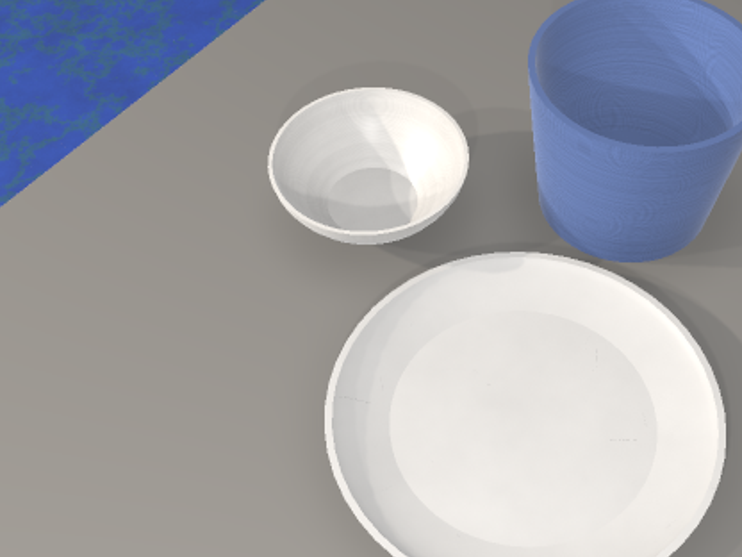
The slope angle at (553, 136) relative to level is 83 degrees.
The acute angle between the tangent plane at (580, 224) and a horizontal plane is 83 degrees.
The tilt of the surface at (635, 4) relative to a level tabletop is 84 degrees.
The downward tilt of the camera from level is 53 degrees.
